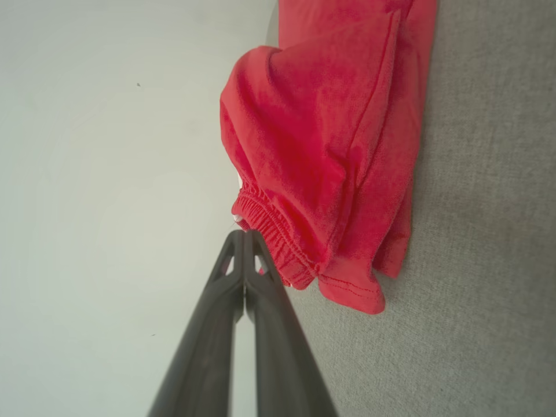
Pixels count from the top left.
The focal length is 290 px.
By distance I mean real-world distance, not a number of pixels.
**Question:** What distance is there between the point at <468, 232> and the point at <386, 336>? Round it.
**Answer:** ~0.12 metres.

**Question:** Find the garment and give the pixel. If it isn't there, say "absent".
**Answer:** <325, 151>

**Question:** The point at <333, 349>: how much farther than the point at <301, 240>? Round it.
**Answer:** ~0.13 metres.

